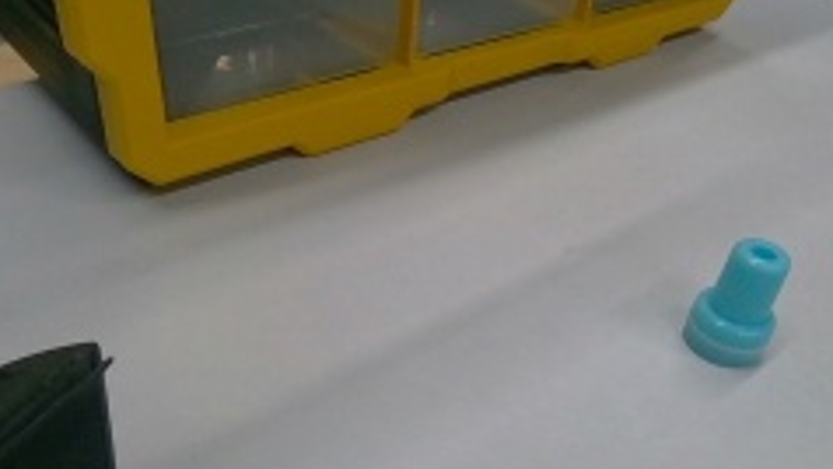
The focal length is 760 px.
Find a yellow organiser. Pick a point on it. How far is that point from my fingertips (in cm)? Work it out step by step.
Where the fingertips would meet: at (464, 372), depth ~ 11.4 cm
Yellow organiser: at (243, 33), depth ~ 28.4 cm
Ahead = object depth - fingertip depth = 28.4 - 11.4 = 17.0 cm
Right of the fingertips ~ -6.8 cm
Down from the fingertips ~ -11.6 cm
Straight-line distance = sqrt(ahead**2 + right**2 + down**2) = sqrt(17.0**2 + (-6.8)**2 + (-11.6)**2) = 21.7 cm
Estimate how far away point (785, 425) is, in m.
0.230
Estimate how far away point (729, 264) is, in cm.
23.5
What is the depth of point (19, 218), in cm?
27.6
